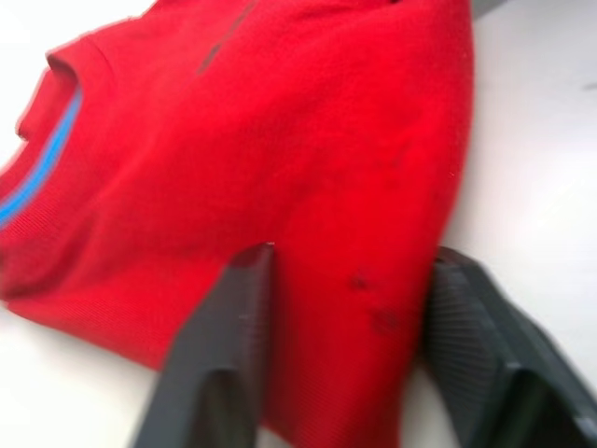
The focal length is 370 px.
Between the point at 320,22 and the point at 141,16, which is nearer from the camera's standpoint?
the point at 320,22

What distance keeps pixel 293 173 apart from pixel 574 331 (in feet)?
0.238

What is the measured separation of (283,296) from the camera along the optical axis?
8.8 centimetres

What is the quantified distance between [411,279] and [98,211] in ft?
0.325

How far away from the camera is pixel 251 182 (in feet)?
0.332

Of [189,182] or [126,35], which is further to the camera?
[126,35]

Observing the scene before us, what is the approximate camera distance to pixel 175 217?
10.6cm

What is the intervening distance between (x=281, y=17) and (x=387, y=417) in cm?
11.3

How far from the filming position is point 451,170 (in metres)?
0.086

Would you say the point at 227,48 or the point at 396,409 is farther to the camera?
the point at 227,48

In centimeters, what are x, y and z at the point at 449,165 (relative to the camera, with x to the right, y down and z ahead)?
(3.6, -1.3, 8.5)

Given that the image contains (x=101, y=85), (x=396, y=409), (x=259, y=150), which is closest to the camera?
(x=396, y=409)

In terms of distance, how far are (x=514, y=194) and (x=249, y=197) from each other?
0.225 feet

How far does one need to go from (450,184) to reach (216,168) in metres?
0.061

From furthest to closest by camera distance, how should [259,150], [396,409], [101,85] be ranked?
[101,85], [259,150], [396,409]

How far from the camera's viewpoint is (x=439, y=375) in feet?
0.227

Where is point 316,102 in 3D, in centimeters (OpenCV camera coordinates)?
(0.5, -3.2, 9.8)

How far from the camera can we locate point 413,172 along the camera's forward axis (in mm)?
84

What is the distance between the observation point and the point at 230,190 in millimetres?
103

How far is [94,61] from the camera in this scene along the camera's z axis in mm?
158

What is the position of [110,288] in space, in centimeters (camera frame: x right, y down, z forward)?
(-5.6, 2.0, 11.0)

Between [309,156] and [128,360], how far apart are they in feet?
0.255

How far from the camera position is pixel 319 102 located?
0.322 ft
